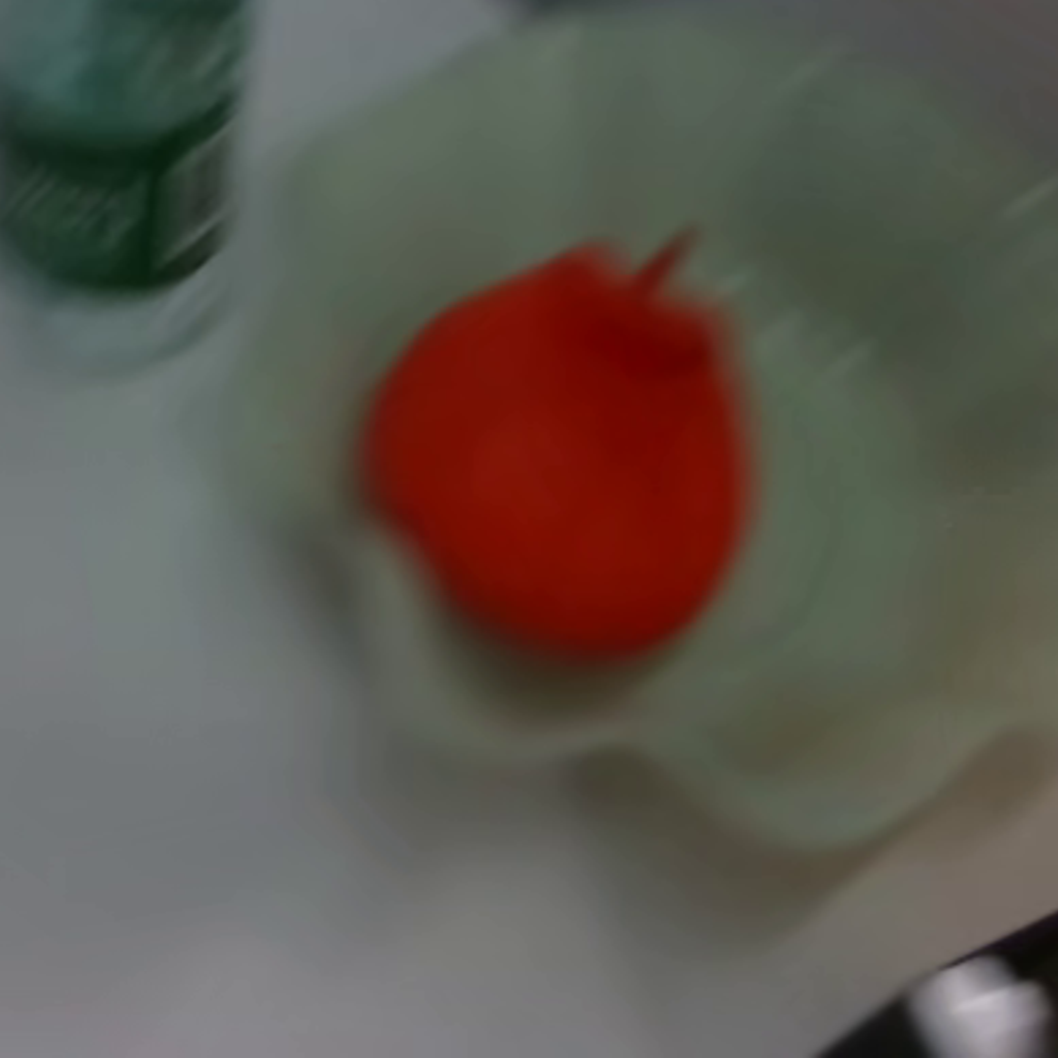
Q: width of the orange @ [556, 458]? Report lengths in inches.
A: roughly 3.3in
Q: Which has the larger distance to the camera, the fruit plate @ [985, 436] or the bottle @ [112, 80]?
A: the fruit plate
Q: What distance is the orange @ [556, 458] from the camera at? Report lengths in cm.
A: roughly 34.1cm
